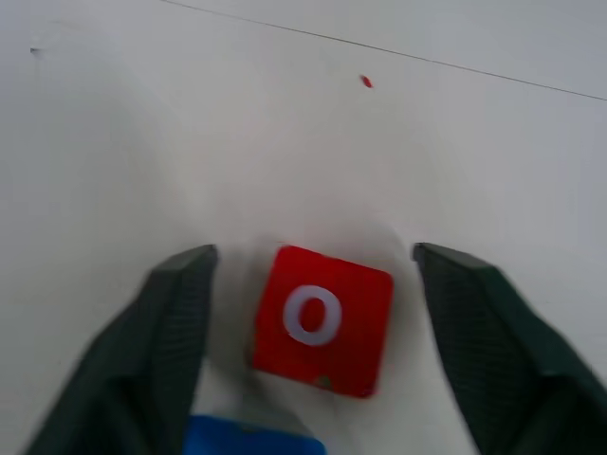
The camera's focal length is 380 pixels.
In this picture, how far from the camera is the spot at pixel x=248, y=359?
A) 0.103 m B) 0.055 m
A
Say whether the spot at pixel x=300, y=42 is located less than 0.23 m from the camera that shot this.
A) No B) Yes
B
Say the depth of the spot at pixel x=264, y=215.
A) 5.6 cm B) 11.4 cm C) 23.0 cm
B
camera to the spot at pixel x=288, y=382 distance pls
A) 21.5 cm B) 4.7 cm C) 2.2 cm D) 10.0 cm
D
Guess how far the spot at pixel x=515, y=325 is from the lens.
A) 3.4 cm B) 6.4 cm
B
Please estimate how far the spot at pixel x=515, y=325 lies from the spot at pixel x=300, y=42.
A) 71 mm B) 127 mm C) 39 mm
B
